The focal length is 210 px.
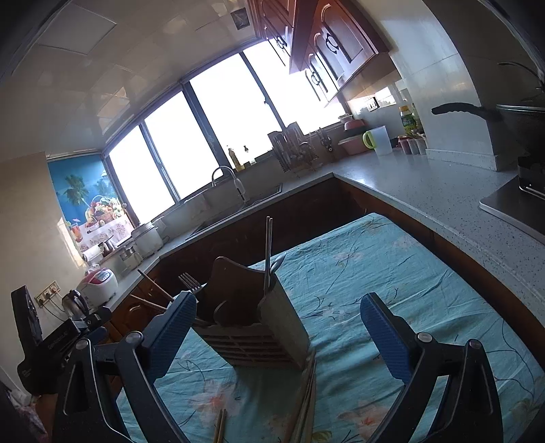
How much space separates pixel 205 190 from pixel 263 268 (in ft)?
4.814

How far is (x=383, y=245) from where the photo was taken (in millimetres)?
441

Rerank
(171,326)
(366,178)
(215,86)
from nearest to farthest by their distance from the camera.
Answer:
(171,326), (366,178), (215,86)

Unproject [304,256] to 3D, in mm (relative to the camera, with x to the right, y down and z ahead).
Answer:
(74, 62, 572)

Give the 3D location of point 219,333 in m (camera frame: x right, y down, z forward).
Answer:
(-0.082, 0.143, 0.269)

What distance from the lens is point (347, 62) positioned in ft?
2.335

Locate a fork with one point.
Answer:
(191, 282)

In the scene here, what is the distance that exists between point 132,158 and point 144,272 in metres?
1.514

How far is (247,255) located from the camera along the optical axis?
1.452 metres

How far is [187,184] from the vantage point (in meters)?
2.035

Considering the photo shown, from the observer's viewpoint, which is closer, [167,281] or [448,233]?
[448,233]

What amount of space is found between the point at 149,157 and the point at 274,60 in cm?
167.8

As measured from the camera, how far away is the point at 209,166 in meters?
1.963

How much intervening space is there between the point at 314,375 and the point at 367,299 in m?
0.221

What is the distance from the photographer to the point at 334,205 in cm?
129.3

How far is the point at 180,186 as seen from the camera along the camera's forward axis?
6.719ft

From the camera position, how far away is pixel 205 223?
1814 mm

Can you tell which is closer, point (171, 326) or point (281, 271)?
point (171, 326)
